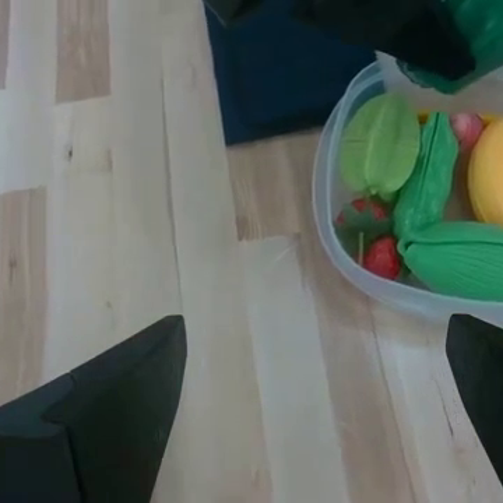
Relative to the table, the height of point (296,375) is 0 mm.
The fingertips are 187 mm off the table.
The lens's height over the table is 297 mm.
